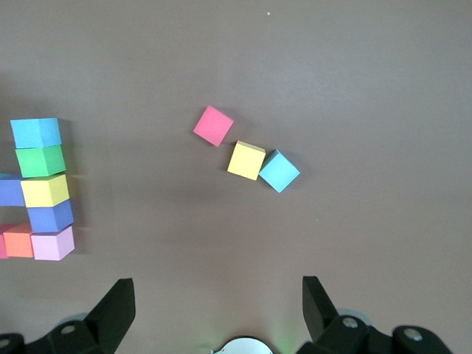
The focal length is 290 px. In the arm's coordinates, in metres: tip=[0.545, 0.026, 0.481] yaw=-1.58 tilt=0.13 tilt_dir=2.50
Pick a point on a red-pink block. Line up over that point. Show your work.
Red-pink block: at (214, 125)
Where the gripper would land: (246, 161)
Gap right in the picture ≈ -0.063 m
Gap up in the picture ≈ 0.071 m
Picture right, in the arm's axes = (cos(yaw), sin(yaw)) = (cos(-1.58), sin(-1.58)) = (-0.009, -1.000)
Picture up, in the arm's axes = (-sin(yaw), cos(yaw)) = (1.000, -0.009)
Move = gap right × picture right + gap up × picture up = -0.063 × (-0.009, -1.000) + 0.071 × (1.000, -0.009) = (0.072, 0.062) m
Target = tip + move = (0.545, 0.026) + (0.072, 0.062) = (0.617, 0.088) m
Distance to move = √(0.072² + 0.062²) = 0.095 m
Already lined up (within 0.02 m)? 0.095 ≥ 0.02, so no
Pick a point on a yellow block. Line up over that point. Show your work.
Yellow block: at (248, 156)
Where the gripper would land: (246, 161)
Gap right in the picture ≈ 0.004 m
Gap up in the picture ≈ 0.010 m
Picture right, in the arm's axes = (cos(yaw), sin(yaw)) = (cos(-1.58), sin(-1.58)) = (-0.009, -1.000)
Picture up, in the arm's axes = (-sin(yaw), cos(yaw)) = (1.000, -0.009)
Move = gap right × picture right + gap up × picture up = 0.004 × (-0.009, -1.000) + 0.010 × (1.000, -0.009) = (0.010, -0.004) m
Target = tip + move = (0.545, 0.026) + (0.010, -0.004) = (0.555, 0.022) m
Distance to move = √(0.010² + (-0.004)²) = 0.011 m
Already lined up (within 0.02 m)? 0.011 < 0.02, so yes
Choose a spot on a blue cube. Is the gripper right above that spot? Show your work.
Blue cube: at (279, 172)
Where the gripper would land: (246, 161)
Gap right in the picture ≈ 0.066 m
Gap up in the picture ≈ -0.024 m
Picture right, in the arm's axes = (cos(yaw), sin(yaw)) = (cos(-1.58), sin(-1.58)) = (-0.009, -1.000)
Picture up, in the arm's axes = (-sin(yaw), cos(yaw)) = (1.000, -0.009)
Move = gap right × picture right + gap up × picture up = 0.066 × (-0.009, -1.000) + (-0.024) × (1.000, -0.009) = (-0.025, -0.066) m
Target = tip + move = (0.545, 0.026) + (-0.025, -0.066) = (0.520, -0.040) m
Distance to move = √((-0.025)² + (-0.066)²) = 0.071 m
Lined up (within 0.02 m)? 0.071 ≥ 0.02, so no
